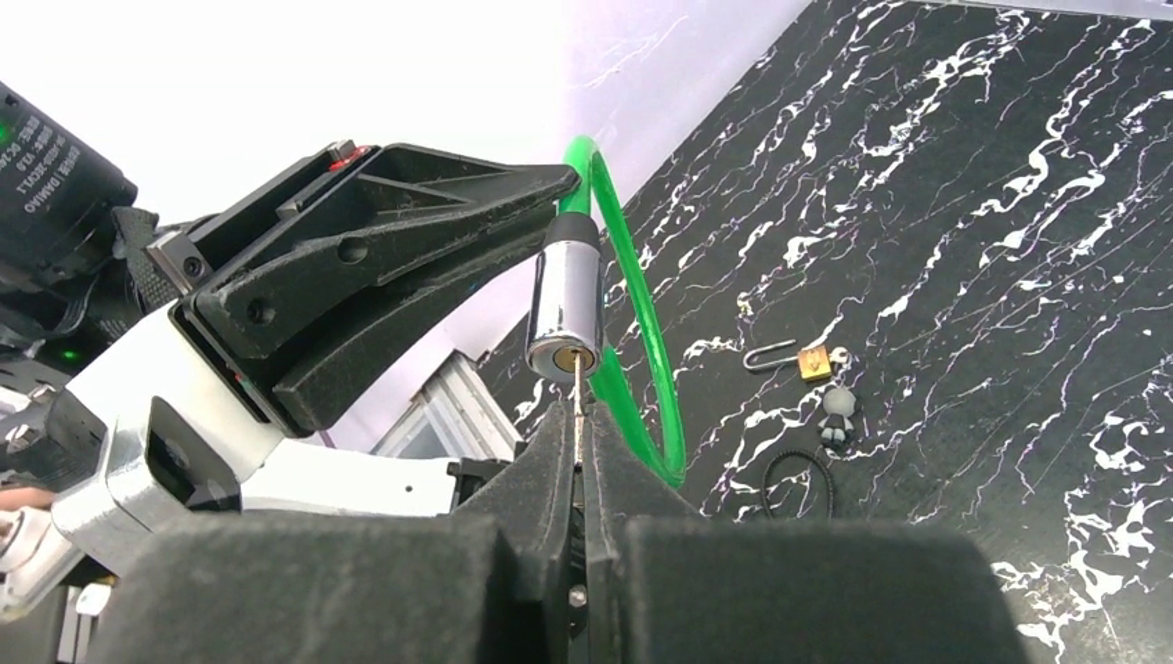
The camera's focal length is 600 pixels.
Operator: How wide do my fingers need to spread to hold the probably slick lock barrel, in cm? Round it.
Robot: about 2 cm
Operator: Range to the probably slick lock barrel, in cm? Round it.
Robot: about 16 cm
